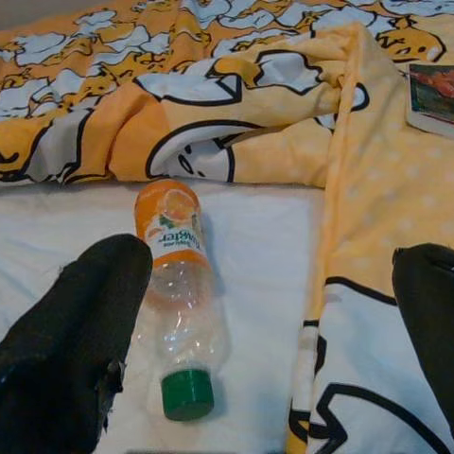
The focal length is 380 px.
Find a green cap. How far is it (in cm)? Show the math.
Location: (187, 397)
Endpoints: (163, 399), (212, 390)
Span in the image = √((212 - 163)² + (399 - 390)²) = 50 px
Real span ≈ 2.8 cm
Distance = focal length · real span / span in the image = 380 · 2.8 / 50 = 21.3 cm
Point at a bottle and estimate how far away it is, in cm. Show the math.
Location: (190, 342)
Endpoints: (148, 305), (212, 292)
Span in the image = √((212 - 148)² + (305 - 292)²) = 65 px
Real span ≈ 4.7 cm
Distance = focal length · real span / span in the image = 380 · 4.7 / 65 = 27.5 cm
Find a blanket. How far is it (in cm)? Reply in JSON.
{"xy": [221, 90], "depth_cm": 35.6}
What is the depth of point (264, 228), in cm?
33.3
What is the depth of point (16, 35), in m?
0.858
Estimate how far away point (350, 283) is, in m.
0.259
